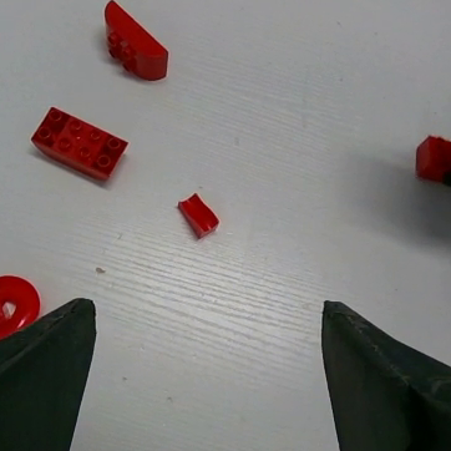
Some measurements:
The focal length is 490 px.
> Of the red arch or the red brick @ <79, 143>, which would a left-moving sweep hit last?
the red arch
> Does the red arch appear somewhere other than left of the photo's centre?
no
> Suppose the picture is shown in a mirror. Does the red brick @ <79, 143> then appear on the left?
no
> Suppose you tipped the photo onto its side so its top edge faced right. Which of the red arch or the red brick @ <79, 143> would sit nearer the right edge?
the red brick
